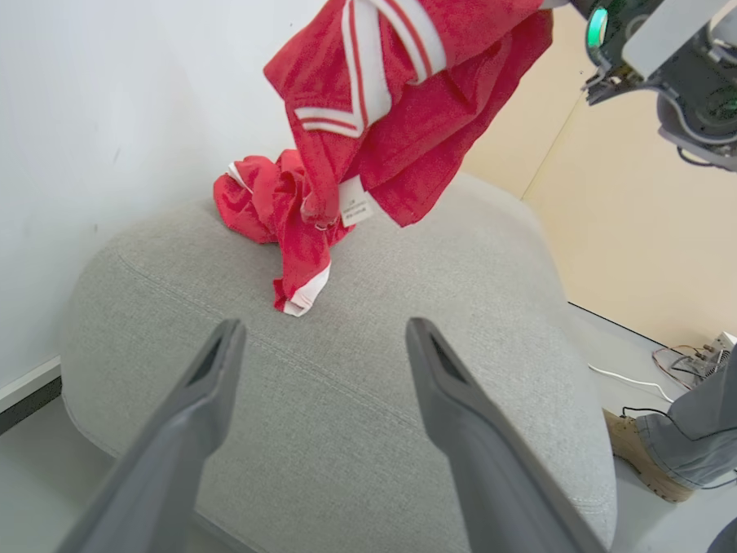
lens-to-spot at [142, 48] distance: 438 millimeters.
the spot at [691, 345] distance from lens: 1586 millimeters.
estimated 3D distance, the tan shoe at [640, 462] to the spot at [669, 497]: 97 millimeters.
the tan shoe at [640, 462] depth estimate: 845 millimeters.
